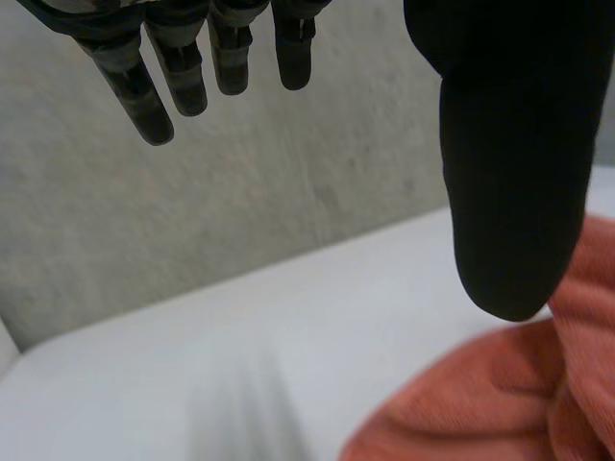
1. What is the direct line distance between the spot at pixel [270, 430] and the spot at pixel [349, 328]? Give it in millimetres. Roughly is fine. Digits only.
171
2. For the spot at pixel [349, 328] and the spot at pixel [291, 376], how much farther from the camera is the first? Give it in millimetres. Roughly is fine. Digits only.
66
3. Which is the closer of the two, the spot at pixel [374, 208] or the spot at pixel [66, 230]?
spot at pixel [66, 230]
